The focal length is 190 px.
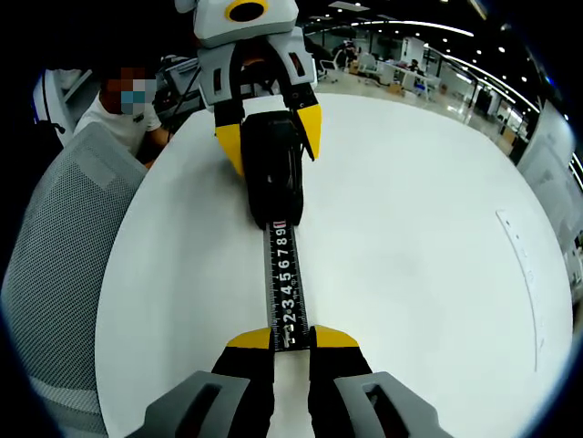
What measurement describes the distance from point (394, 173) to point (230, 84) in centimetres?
21.4

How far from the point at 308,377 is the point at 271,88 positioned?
1.062 m

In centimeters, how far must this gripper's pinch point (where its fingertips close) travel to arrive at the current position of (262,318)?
2.7

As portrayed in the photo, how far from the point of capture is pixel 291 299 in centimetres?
12.6

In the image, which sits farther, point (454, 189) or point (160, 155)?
point (160, 155)

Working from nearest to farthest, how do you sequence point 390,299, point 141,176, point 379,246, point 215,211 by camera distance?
1. point 390,299
2. point 379,246
3. point 215,211
4. point 141,176

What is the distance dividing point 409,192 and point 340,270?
139 mm

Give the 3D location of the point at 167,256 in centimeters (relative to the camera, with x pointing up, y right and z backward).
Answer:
(-2.3, -12.4, -16.0)

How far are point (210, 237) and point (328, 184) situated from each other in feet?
0.439

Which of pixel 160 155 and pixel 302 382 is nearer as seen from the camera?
pixel 302 382

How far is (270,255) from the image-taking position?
0.476 feet

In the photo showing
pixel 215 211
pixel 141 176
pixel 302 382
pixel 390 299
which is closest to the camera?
pixel 302 382

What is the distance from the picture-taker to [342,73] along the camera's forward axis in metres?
2.968

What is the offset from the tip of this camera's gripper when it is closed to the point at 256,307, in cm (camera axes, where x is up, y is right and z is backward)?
(0.6, -3.2, -1.0)

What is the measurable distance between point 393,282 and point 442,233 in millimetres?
94

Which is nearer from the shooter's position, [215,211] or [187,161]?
[215,211]

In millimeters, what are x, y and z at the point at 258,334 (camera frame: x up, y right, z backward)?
(-53, -18, -90)

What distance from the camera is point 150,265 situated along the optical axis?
15.5 centimetres

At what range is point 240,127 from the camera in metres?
0.139

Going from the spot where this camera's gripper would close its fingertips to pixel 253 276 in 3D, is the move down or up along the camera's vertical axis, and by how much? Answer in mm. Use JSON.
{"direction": "up", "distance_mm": 27}

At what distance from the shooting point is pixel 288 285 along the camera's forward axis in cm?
13.2

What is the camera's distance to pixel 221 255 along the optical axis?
0.161 meters

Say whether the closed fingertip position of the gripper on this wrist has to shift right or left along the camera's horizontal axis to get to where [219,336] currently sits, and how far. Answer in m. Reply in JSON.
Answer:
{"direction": "left", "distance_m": 0.060}

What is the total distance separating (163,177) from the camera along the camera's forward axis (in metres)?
0.237

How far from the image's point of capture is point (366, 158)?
0.236m

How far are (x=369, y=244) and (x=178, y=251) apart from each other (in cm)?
18.0

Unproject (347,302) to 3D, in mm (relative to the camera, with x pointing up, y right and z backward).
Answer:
(-52, 41, -135)
